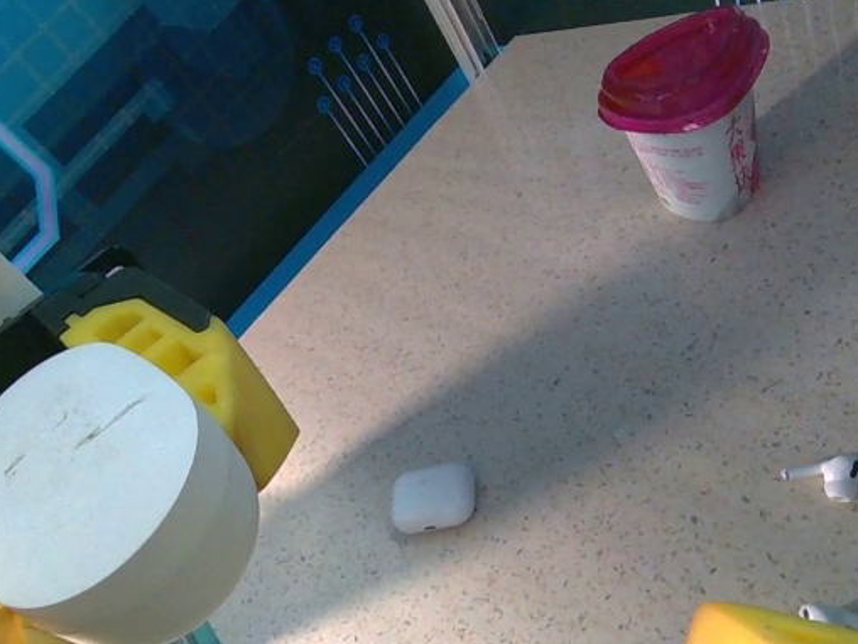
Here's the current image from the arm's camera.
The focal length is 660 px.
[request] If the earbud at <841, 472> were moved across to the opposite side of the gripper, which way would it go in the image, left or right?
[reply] left
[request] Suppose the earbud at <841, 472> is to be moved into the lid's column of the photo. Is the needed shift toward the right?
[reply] no
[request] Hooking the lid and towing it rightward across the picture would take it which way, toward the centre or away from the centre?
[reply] away from the centre
